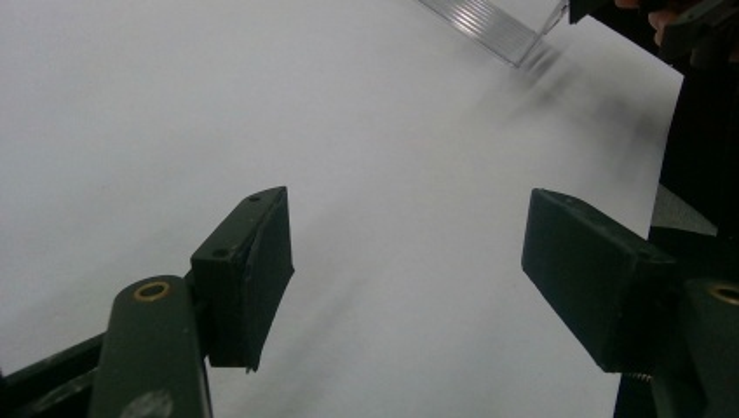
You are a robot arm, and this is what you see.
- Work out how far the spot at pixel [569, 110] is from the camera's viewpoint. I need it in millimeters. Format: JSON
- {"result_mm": 335}
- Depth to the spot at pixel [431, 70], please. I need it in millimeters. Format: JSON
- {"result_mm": 301}
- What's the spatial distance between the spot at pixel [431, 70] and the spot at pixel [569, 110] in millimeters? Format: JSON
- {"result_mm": 134}
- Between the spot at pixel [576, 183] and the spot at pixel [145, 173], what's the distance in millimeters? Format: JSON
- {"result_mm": 278}
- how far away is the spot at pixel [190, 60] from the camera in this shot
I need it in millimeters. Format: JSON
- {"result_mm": 229}
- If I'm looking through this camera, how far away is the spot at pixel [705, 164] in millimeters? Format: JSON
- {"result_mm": 1204}
